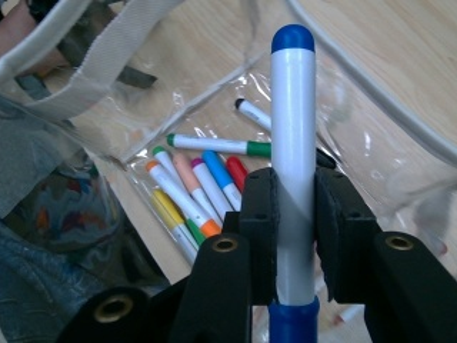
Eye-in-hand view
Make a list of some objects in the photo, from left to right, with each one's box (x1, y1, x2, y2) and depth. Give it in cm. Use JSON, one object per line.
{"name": "orange marker", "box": [146, 160, 221, 237], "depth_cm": 30.5}
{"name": "yellow marker", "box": [151, 189, 199, 264], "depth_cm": 32.6}
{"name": "green marker", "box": [167, 134, 271, 157], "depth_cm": 34.2}
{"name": "green marker", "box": [186, 219, 206, 246], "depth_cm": 31.2}
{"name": "purple marker", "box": [191, 157, 233, 220], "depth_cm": 32.2}
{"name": "red marker", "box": [226, 156, 248, 193], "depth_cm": 33.1}
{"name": "black marker", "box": [234, 99, 337, 169], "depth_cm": 35.0}

